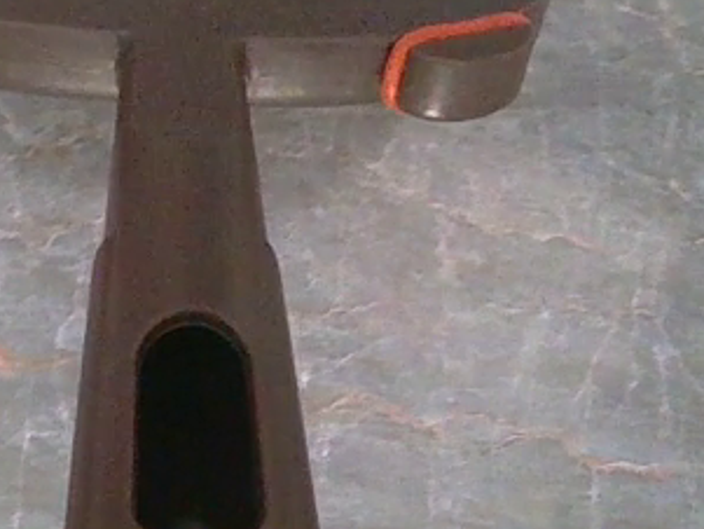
Find the depth of point (x=302, y=120). [cm]
23.8 centimeters

What depth does the camera see point (x=567, y=331) at, in cm?
25.0 centimeters

Pick the farther one: point (x=440, y=132) or point (x=258, y=235).
point (x=440, y=132)

Tell me how far it is between point (x=73, y=232) and point (x=295, y=459). [cm]
15.2 centimeters

So how far away from us is point (x=73, y=232) in this picture, in cm?
22.7 centimeters

Can you estimate how far point (x=258, y=235) is from point (x=440, y=132), in cm?
13.4 centimeters

